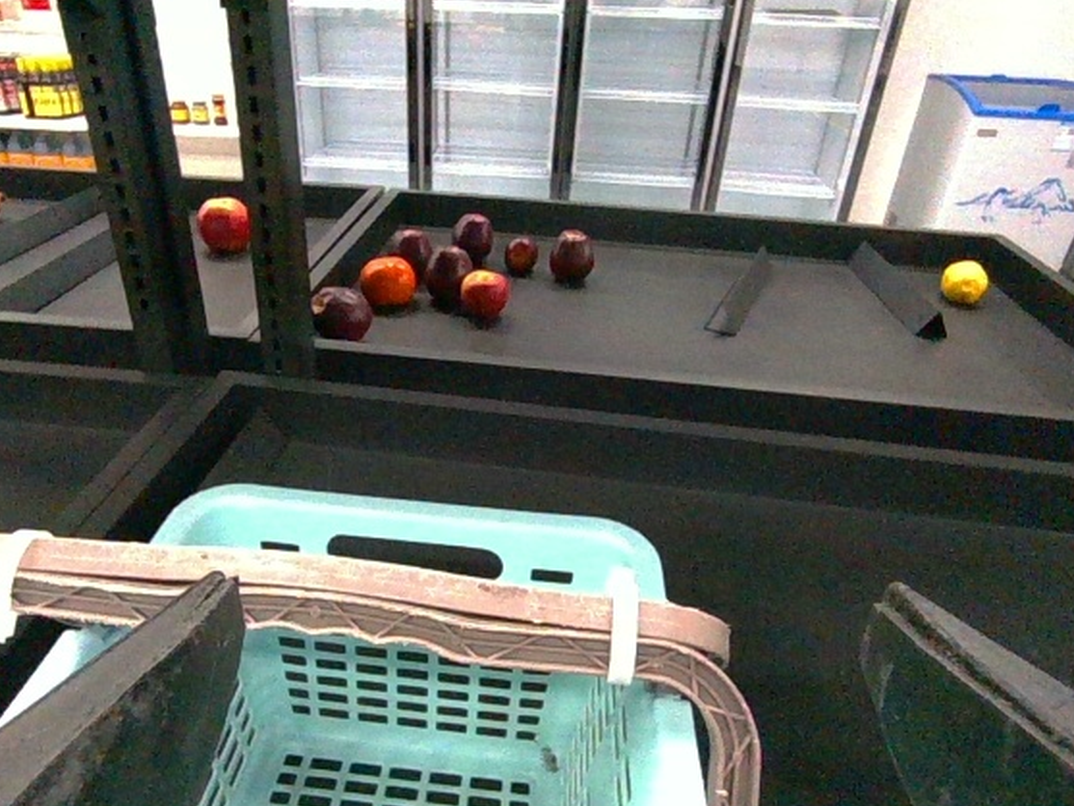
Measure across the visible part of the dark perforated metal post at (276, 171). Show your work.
Real size: about 5.6 cm
Endpoints: (244, 174), (299, 169)
Apparent size = sqrt((299 - 244)^2 + (174 - 169)^2) = 55 px
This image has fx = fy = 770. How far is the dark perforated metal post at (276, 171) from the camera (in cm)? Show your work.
Distance from the camera = focal length * real size / apparent size = 770 * 5.6 / 55 = 78.4 cm
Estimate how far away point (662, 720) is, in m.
0.34
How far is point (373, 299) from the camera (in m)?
1.21
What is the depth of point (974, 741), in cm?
8.0
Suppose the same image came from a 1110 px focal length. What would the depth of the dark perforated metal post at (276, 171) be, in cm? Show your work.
Distance from the camera = focal length * real size / apparent size = 1110 * 5.6 / 55 = 113.0 cm
